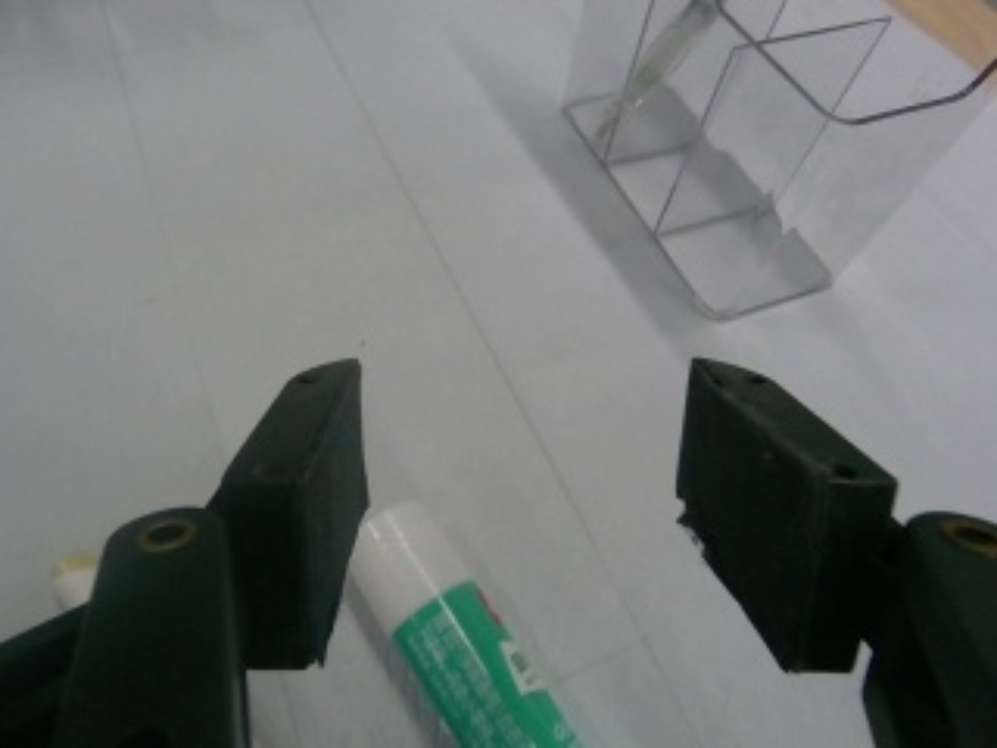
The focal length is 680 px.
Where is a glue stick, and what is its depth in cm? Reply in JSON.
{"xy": [459, 640], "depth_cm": 15.6}
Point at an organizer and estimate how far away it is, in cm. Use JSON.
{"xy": [805, 160], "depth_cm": 18.0}
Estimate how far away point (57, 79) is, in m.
0.288
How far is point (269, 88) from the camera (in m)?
0.295
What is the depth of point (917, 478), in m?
0.215
